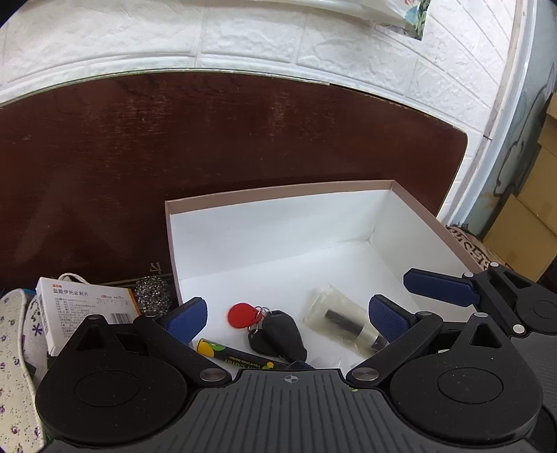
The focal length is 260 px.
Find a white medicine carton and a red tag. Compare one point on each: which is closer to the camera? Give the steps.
White medicine carton: pixel (77, 310), depth ≈ 16.4 cm
Red tag: pixel (242, 315), depth ≈ 27.9 cm
Compare the depths: 16.4 < 27.9
Answer: white medicine carton
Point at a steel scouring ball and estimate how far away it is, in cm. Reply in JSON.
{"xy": [151, 293], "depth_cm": 24.4}
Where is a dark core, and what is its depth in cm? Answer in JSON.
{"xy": [345, 317], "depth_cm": 28.6}
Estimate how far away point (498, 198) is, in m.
0.866
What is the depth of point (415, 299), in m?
0.344
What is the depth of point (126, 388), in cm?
4.8
